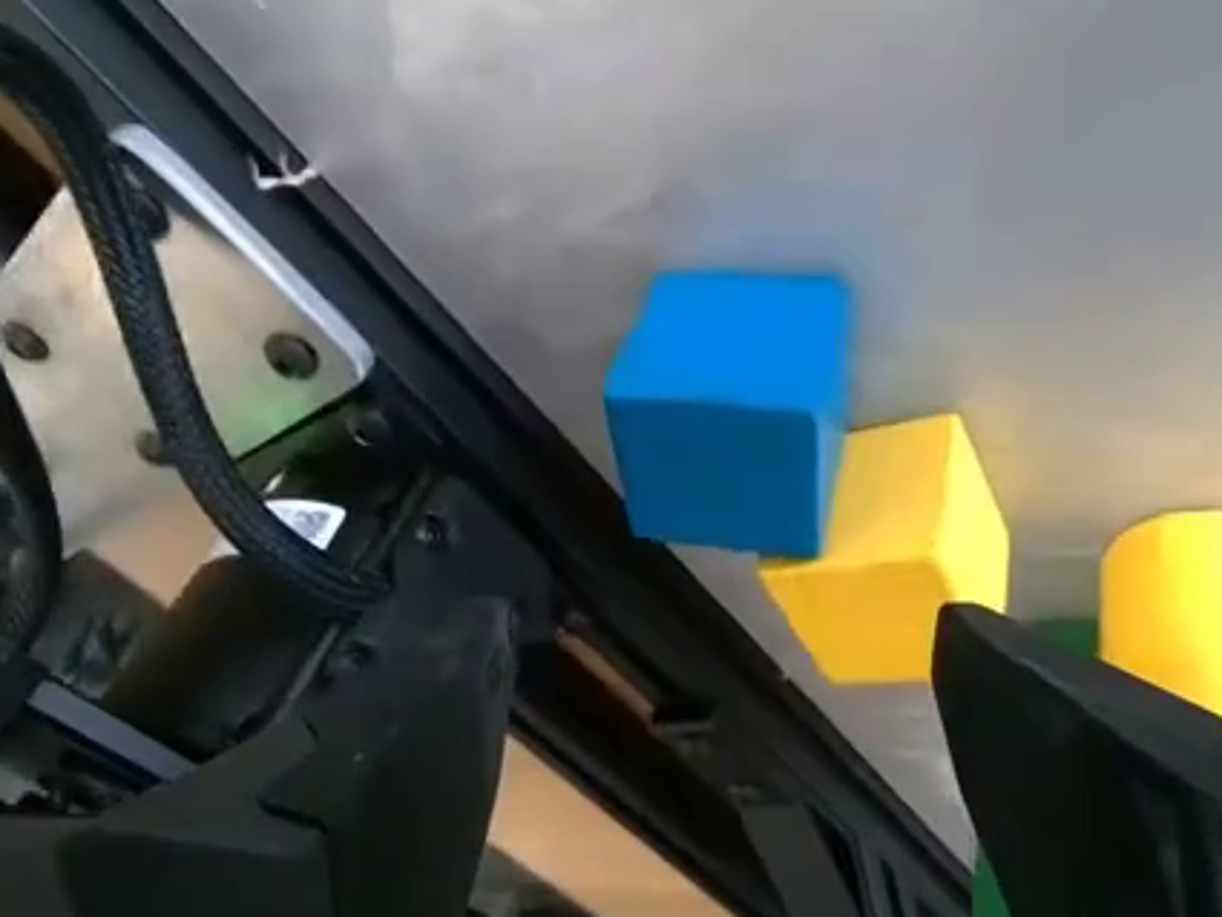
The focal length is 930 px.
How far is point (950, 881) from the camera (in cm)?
25.6
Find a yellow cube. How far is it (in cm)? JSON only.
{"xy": [898, 553], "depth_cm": 13.6}
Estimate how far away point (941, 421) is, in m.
0.150
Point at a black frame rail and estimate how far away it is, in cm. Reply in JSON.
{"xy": [547, 452], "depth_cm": 18.0}
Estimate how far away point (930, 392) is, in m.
0.149
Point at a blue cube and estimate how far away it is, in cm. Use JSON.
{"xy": [731, 409], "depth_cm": 12.3}
